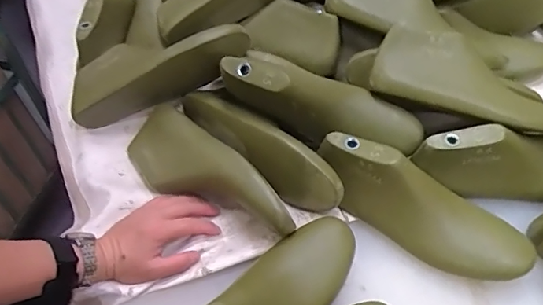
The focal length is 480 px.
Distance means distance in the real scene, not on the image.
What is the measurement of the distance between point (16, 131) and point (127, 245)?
0.778 m

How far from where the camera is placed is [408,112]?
590 millimetres

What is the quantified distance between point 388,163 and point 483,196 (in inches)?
6.12

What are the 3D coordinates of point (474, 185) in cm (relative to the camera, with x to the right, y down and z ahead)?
(24.2, 4.0, 57.4)

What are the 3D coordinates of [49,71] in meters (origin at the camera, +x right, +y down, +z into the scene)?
(-0.335, -0.122, 0.727)

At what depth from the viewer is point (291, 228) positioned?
0.520m

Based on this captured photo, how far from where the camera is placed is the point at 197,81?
24.81 inches

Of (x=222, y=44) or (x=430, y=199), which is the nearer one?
(x=430, y=199)

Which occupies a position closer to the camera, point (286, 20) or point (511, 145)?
point (511, 145)

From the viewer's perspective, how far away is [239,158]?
53.4 cm

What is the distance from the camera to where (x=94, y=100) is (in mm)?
623

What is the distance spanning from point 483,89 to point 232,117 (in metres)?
0.295

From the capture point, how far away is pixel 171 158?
57.6 cm

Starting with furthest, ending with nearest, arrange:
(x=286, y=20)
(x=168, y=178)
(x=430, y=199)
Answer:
(x=286, y=20)
(x=168, y=178)
(x=430, y=199)

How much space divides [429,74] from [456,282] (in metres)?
0.236

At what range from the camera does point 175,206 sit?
559 millimetres

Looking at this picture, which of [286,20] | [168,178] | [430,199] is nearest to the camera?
[430,199]

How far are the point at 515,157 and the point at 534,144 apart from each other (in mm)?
29

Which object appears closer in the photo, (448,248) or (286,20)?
(448,248)

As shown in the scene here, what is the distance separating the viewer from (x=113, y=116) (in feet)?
2.151

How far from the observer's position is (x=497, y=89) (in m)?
0.561

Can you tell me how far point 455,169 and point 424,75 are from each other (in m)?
0.115

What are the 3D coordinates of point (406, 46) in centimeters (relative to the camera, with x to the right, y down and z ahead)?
(15.9, -12.5, 56.8)
